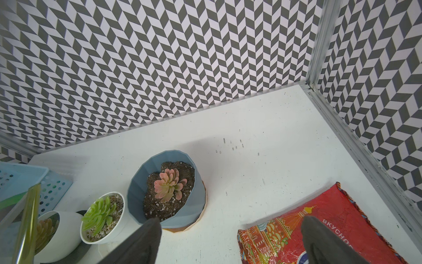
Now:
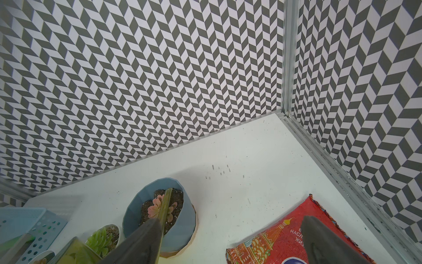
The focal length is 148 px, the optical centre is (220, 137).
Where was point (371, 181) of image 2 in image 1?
[411, 174]
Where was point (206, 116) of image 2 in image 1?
[219, 82]
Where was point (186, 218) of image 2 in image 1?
[196, 196]
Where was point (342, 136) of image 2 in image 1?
[385, 118]
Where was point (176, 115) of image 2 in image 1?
[185, 78]
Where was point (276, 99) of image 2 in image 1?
[302, 67]
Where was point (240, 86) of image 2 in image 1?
[263, 47]
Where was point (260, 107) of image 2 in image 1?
[282, 76]
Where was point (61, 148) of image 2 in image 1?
[59, 106]
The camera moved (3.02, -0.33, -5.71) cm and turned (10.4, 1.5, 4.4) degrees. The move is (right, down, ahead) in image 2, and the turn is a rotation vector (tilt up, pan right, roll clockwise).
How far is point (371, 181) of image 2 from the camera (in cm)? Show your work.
Match in image 1: (411, 174)
Lens distortion: small
Corrected for the turn = (411, 174) rotated by (-10.4, -1.5, -4.4) degrees = (414, 187)
Parallax in x = 414 - 371 = 43 px
Pixels from centre = 414 - 220 = 194 px
Depth = (focal length * move right - pixels from centre * move ahead) / parallax = (148 * 3.02 - 194 * (-5.71)) / 43 = (446.96 - (-1107.74)) / 43 = 1554.7 / 43 = 36.2 cm
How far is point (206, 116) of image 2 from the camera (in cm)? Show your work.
Match in image 1: (219, 82)
Lens distortion: small
Corrected for the turn = (219, 82) rotated by (-10.4, -1.5, -4.4) degrees = (212, 111)
Parallax in x = 212 - 206 = 6 px, too small to triangulate
Depth by eye: about 61.9 cm
